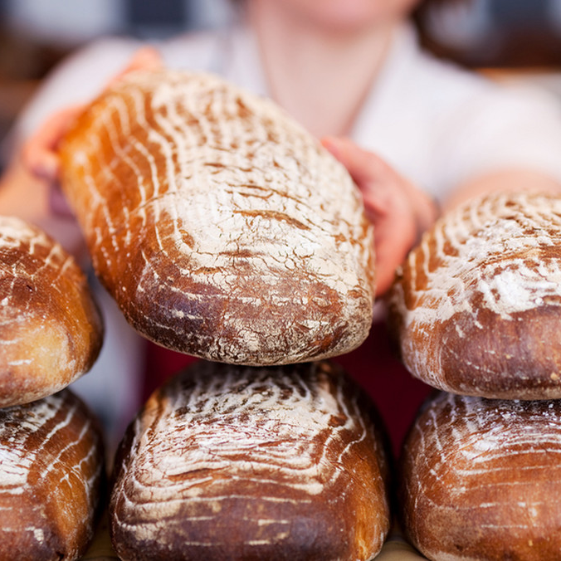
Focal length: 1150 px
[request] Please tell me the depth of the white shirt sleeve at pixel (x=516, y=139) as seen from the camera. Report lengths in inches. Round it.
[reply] That's 35 in.
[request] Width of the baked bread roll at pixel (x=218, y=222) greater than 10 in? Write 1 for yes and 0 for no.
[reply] 0
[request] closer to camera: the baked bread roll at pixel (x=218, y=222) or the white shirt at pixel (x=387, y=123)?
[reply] It's the baked bread roll.
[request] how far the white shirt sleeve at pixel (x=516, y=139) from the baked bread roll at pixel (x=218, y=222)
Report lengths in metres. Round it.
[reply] 0.39 m
